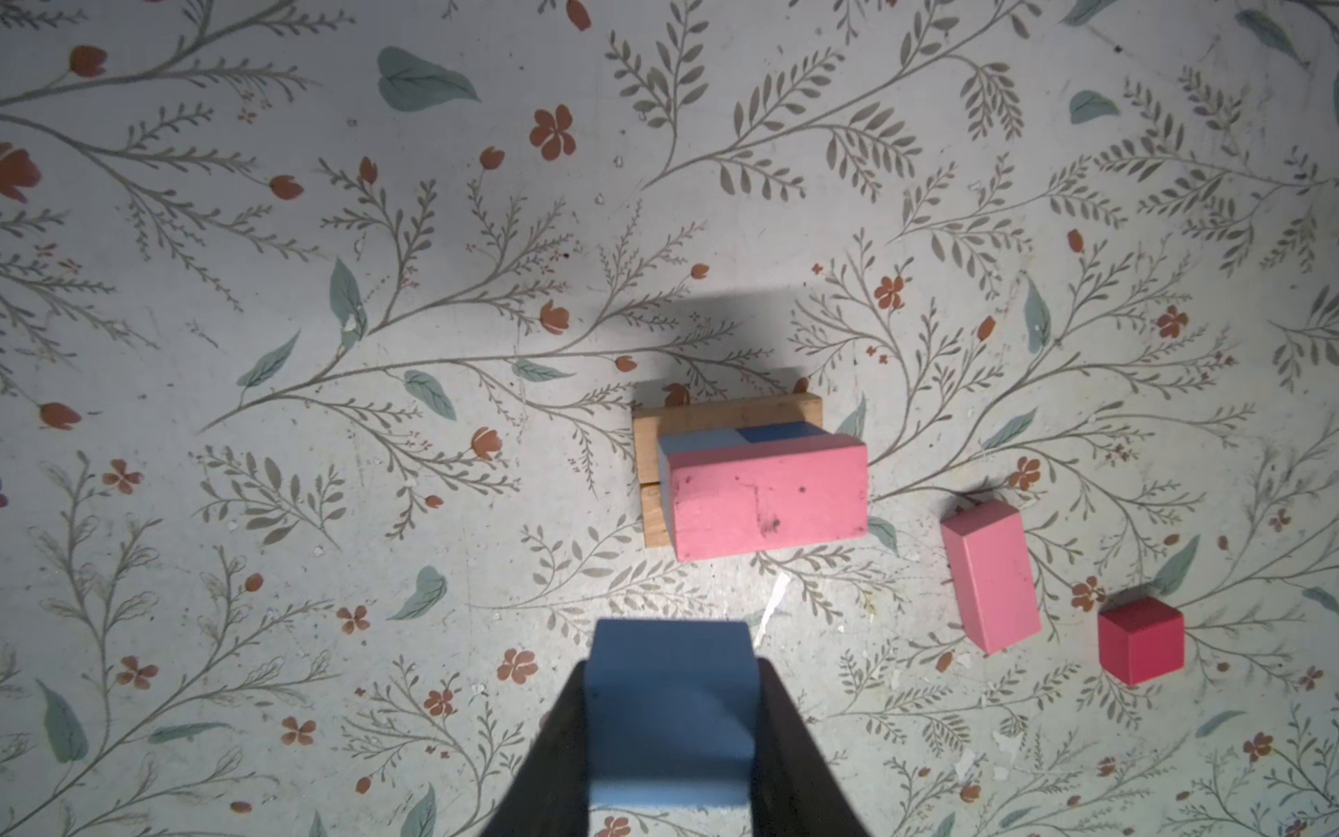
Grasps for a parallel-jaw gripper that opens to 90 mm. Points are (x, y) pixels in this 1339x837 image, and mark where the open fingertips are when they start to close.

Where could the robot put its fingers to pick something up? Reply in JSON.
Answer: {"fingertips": [[935, 593], [1032, 550]]}

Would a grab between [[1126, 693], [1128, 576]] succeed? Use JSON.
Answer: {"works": true}

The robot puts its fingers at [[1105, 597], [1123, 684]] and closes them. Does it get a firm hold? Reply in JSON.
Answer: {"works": true}

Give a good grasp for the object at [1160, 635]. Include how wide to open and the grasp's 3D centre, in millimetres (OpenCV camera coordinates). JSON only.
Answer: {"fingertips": [[1084, 703], [1183, 566]], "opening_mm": 82, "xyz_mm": [237, 104, 241]}

